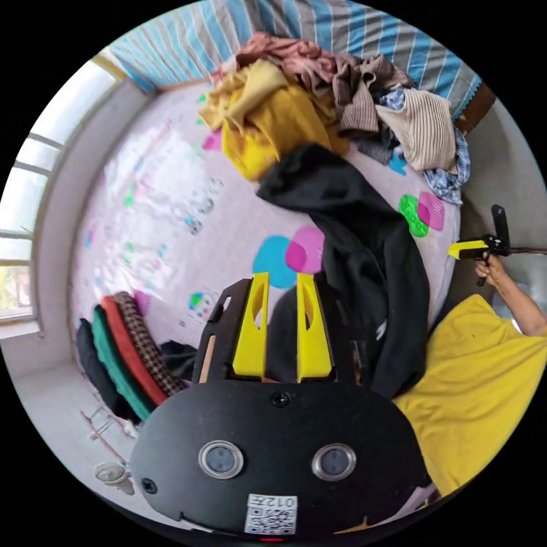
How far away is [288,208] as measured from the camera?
391mm

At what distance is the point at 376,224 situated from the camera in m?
0.344

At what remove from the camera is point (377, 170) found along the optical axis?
36.2 centimetres

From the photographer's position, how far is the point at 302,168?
35.4cm

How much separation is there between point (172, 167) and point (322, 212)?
62.0 cm

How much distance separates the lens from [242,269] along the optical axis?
41.4 cm

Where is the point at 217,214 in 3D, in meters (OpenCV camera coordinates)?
(-0.174, -0.188, 0.430)

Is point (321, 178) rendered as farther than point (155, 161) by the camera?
No

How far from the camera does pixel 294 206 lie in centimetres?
37.7

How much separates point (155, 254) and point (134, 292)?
0.191 metres

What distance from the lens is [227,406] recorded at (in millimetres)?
44

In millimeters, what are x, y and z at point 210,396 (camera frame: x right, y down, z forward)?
(-24, 43, 46)

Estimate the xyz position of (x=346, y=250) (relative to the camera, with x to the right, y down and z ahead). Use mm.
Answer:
(161, -65, 346)

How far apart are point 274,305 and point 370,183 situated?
0.438 metres

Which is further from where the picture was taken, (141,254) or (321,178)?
(141,254)

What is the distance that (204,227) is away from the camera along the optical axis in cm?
43.6

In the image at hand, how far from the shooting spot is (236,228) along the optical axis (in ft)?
1.376

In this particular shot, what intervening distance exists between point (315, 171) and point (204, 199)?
0.341 m

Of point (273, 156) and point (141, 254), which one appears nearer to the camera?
point (273, 156)

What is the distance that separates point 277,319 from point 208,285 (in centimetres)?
21.6

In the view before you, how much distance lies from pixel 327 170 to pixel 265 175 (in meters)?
0.169
